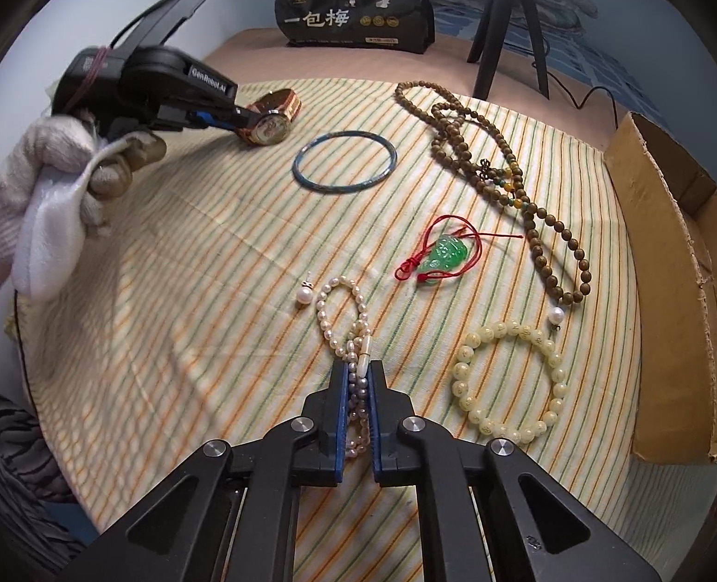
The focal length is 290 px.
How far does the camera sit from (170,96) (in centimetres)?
12.0

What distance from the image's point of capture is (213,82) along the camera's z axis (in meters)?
0.124

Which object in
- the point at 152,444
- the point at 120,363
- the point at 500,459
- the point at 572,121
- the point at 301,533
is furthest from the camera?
the point at 572,121

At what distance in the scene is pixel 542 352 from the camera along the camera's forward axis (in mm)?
117

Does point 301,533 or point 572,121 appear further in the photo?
point 572,121

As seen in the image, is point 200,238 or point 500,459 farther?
point 200,238

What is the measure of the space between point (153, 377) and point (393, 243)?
0.159 metres

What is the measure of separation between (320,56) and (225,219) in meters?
0.303

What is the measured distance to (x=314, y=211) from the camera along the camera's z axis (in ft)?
0.535

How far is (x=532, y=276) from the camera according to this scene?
0.133 metres

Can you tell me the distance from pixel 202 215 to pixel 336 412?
6.59 inches

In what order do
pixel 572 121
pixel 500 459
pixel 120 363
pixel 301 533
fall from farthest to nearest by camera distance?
pixel 572 121 > pixel 120 363 > pixel 301 533 > pixel 500 459

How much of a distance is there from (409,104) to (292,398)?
0.234 meters

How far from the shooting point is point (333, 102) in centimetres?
21.9

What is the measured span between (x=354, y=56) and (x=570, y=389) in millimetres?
412

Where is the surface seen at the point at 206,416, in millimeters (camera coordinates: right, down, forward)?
(-77, 63, 119)

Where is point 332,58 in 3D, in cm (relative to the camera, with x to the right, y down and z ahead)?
(-3.3, -30.6, 28.2)

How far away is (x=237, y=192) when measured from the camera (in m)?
0.180

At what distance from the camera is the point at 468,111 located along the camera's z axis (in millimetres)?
189

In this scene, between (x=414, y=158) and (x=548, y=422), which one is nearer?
(x=548, y=422)

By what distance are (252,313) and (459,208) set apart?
130 millimetres

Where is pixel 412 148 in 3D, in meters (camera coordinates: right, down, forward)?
(0.038, -0.100, 0.181)

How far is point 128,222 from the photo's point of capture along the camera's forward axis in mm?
187
